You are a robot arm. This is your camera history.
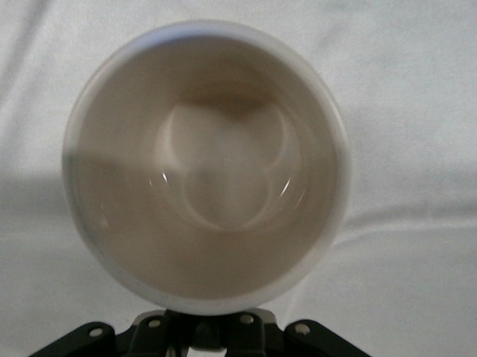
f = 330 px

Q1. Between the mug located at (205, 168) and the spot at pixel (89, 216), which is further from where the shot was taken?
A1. mug located at (205, 168)

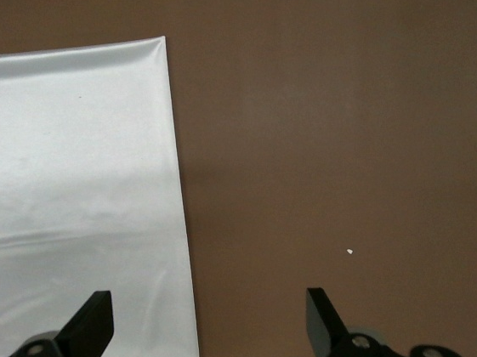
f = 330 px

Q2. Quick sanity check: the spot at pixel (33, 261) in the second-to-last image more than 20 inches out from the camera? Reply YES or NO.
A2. NO

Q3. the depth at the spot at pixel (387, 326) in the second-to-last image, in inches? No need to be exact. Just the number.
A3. 9

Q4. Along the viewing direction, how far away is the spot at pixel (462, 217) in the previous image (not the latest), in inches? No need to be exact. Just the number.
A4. 9

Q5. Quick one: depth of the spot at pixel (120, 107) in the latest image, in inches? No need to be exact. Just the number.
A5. 22

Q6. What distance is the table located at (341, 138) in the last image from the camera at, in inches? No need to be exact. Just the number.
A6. 23

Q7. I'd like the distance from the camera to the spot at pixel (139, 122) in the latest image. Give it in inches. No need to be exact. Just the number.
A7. 22

